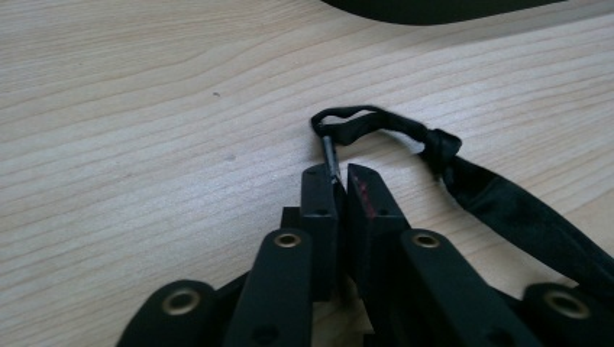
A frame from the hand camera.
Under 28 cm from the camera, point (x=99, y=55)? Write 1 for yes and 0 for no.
1
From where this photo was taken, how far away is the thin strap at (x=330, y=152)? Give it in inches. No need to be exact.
Around 4 in.
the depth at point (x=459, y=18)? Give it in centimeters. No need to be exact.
Point (x=459, y=18) sits about 15 cm away.
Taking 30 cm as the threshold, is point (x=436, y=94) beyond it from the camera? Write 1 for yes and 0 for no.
0
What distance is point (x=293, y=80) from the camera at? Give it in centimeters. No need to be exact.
Somewhere near 14 cm.
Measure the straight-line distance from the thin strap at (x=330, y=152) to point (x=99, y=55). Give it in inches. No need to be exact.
It comes to 5 in.
